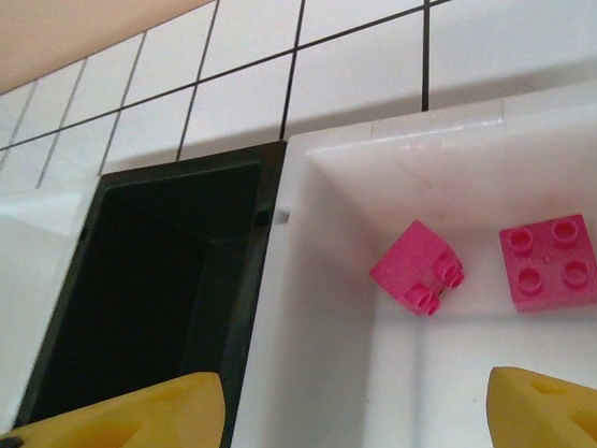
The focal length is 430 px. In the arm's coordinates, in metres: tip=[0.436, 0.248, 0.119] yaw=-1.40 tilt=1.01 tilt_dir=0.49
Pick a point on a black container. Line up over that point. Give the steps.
Black container: pixel (187, 168)
Spot straight below the gripper: (462, 417)
Gap right in the picture ≈ -0.090 m
Gap up in the picture ≈ 0.105 m
Picture right, in the arm's axes = (cos(yaw), sin(yaw)) = (cos(-1.40), sin(-1.40)) = (0.170, -0.985)
Picture up, in the arm's axes = (-sin(yaw), cos(yaw)) = (0.985, 0.170)
Move = gap right * picture right + gap up * picture up = -0.090 * (0.170, -0.985) + 0.105 * (0.985, 0.170) = (0.088, 0.106) m
Goal = tip + move = (0.436, 0.248) + (0.088, 0.106) = (0.524, 0.354) m
Length of the move = sqrt(0.088^2 + 0.106^2) = 0.138 m
Already lined up (within 0.02 m)? 0.138 >= 0.02, so no
